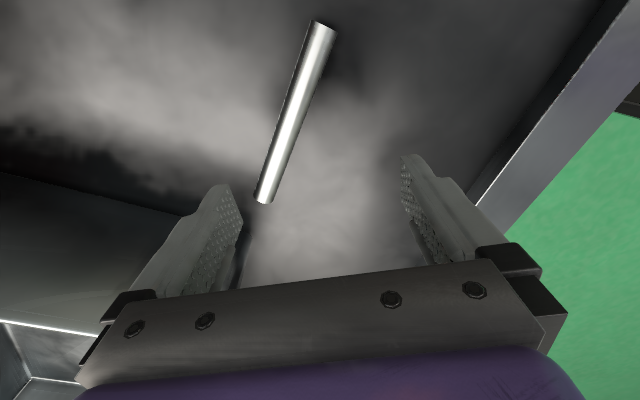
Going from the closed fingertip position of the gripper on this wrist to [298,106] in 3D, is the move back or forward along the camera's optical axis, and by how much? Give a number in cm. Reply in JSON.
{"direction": "forward", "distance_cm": 4.7}

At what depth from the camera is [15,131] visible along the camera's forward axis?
0.23 m

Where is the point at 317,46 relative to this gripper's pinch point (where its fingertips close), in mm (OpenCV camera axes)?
(1, -98, 26)

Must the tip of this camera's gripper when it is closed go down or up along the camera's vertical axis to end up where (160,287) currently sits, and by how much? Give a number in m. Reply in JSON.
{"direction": "down", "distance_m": 0.034}

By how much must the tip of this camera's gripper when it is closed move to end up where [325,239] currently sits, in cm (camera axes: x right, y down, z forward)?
(0.8, 4.9, 14.2)

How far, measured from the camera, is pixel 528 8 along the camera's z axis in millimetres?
185

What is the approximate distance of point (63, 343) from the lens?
0.39 meters

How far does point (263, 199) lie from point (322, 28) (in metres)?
0.14

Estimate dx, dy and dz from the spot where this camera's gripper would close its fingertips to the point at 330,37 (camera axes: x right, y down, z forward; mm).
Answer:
(9, -104, 26)

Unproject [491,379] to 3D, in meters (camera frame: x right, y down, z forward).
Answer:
(0.028, 0.029, 0.043)

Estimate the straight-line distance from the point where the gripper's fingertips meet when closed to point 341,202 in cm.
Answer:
11.9

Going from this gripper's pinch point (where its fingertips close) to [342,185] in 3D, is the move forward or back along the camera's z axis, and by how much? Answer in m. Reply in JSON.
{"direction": "forward", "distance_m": 0.106}

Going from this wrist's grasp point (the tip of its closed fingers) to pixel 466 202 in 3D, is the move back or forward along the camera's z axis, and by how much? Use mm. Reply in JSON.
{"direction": "back", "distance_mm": 55}

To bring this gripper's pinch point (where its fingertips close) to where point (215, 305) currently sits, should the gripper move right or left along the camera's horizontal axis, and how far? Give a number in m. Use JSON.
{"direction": "left", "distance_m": 0.024}

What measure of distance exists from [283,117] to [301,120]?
14 mm

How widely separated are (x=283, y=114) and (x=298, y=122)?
0.01 m

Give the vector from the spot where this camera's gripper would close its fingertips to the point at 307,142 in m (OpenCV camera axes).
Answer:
(-0.009, -0.046, 0.083)

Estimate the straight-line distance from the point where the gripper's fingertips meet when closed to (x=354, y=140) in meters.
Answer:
0.10

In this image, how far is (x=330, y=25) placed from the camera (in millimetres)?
190

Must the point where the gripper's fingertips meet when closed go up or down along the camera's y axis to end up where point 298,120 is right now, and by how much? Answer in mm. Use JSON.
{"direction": "up", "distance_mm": 57}
